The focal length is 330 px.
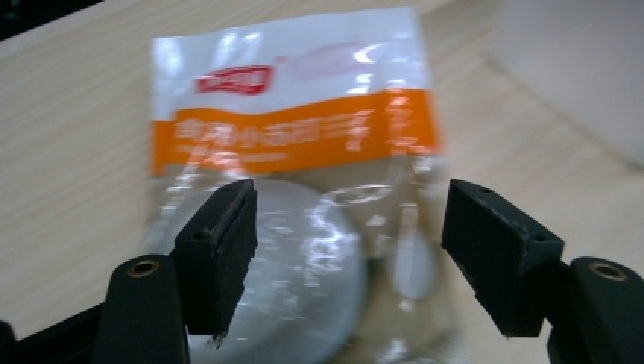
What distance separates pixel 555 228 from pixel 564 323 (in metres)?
0.126

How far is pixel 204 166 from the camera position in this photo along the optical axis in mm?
163

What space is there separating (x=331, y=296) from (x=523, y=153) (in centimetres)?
14.0

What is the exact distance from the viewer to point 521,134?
0.194m

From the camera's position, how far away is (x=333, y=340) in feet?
0.413

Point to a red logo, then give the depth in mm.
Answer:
[236, 81], 191 mm

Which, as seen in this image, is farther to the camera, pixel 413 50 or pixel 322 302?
pixel 413 50

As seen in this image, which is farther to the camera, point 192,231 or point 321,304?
point 321,304

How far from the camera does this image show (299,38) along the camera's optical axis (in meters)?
0.194

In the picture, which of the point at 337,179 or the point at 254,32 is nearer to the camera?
the point at 337,179

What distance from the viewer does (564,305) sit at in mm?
64

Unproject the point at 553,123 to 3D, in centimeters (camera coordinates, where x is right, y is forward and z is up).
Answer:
(14.1, 19.7, 3.5)

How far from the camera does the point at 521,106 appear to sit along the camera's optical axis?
0.204 metres

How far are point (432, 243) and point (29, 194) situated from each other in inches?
9.01

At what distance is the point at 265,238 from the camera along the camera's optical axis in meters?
0.142

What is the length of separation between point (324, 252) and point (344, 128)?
0.206 ft

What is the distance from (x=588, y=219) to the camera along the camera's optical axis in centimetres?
16.8

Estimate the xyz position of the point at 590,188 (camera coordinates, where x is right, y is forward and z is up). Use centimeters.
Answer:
(14.5, 17.5, -0.4)
